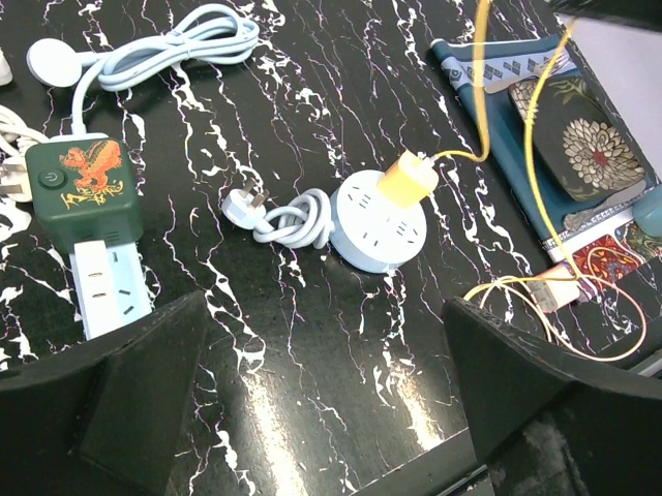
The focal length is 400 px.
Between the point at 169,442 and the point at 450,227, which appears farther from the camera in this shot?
the point at 450,227

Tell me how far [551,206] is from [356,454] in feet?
1.325

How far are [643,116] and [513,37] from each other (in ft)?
0.929

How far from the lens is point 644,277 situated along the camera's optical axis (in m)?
0.555

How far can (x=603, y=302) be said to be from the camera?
508 mm

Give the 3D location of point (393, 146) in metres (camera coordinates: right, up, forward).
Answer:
(0.072, 0.124, 0.472)

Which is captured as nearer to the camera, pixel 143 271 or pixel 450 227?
pixel 143 271

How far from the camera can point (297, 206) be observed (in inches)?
14.53

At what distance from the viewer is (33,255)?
0.989 feet

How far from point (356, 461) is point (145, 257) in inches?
9.54

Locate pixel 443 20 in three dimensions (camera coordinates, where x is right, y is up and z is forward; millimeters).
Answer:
(167, 349, 602)

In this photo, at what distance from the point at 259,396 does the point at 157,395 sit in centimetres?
23.2

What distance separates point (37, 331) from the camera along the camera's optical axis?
0.285 m

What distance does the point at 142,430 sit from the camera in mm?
97

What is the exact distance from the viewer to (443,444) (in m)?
0.366

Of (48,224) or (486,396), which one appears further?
(48,224)

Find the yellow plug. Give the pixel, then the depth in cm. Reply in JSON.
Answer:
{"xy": [409, 178], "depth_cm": 36.8}

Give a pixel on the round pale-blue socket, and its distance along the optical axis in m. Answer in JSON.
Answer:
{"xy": [374, 236], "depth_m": 0.379}

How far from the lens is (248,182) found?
1.266 feet
